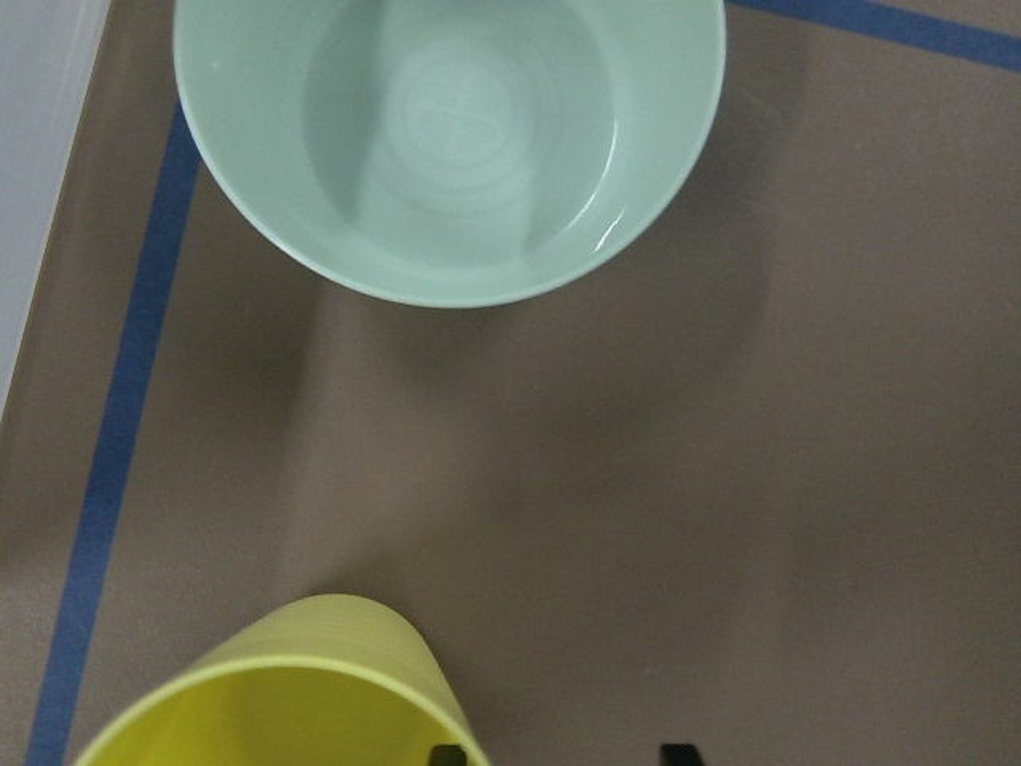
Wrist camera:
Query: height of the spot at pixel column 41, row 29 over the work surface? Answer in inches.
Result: 1 inch
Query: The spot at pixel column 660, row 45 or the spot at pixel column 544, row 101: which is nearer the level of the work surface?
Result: the spot at pixel column 544, row 101
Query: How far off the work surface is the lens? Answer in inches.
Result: 8 inches
